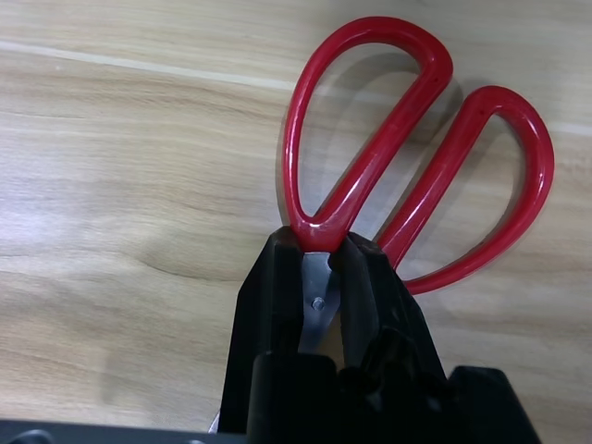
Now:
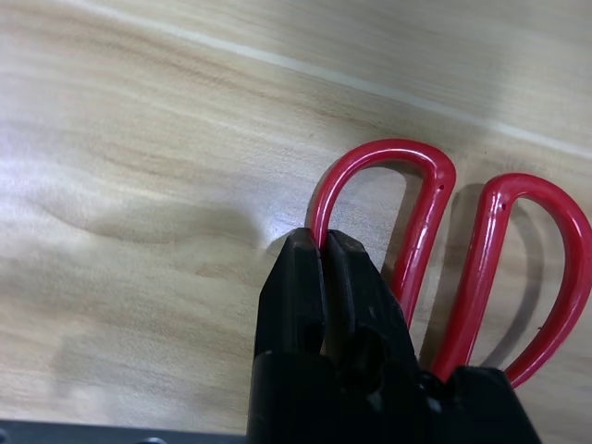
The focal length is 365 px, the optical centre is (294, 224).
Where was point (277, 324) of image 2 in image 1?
on the gripper
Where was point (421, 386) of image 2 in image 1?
on the gripper
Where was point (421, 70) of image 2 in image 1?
[496, 57]
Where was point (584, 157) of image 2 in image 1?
out of view
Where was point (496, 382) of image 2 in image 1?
on the gripper
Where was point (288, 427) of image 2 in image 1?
on the gripper
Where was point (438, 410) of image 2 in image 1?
on the gripper
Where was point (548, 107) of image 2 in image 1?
out of view
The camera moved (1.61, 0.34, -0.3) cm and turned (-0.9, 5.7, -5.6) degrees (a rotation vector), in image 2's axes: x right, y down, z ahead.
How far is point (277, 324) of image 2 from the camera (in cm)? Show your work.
In image 1: it moves with the camera, so can't triangulate
Depth: about 8.0 cm
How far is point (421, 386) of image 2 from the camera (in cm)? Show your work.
In image 1: it moves with the camera, so can't triangulate
Depth: about 6.3 cm
